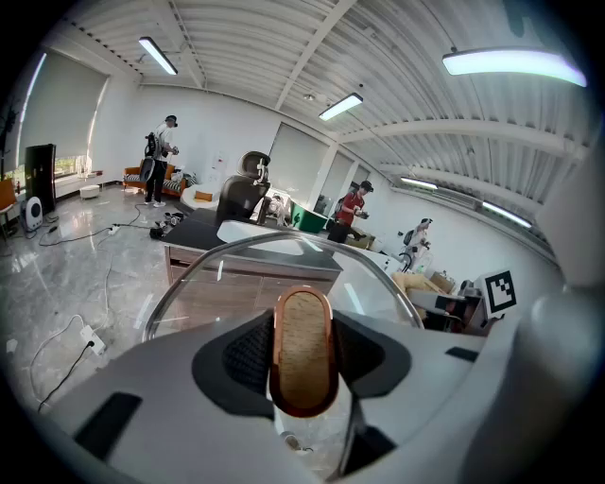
**Tell me the distance from the viewpoint to the surface at 284,337. (Unit: cm) Round it. Write numbers in words.**
Nine centimetres.

**Estimate how far from the lens the surface at 316,149 is. (Unit: cm) Round it. Write numbers in words.**
Three hundred sixty centimetres.

**Find the depth of the surface at 273,208. (Unit: cm) Round it. Write numbers in words.**
Two hundred seventy-one centimetres.

**If I drew a straight line from the surface at 297,181 to the surface at 230,149, how long would it be (cm)? Round it. Write numbers in words.**
One hundred ninety-four centimetres.

**Please identify which of the surface at 370,127 and the surface at 230,149 is nearest the camera.**
The surface at 370,127.

**If you measured straight from the surface at 370,127 to the surface at 273,208 with a ruler, what would you get (cm)? Round it. Write numbers in words.**
Two hundred seventy-four centimetres.

**The surface at 284,337 and the surface at 182,195: distance (cm)? Round it. Write numbers in words.**
Three hundred thirty-three centimetres.

**depth check: the surface at 297,181 beyond the surface at 182,195? Yes or no?**
Yes.

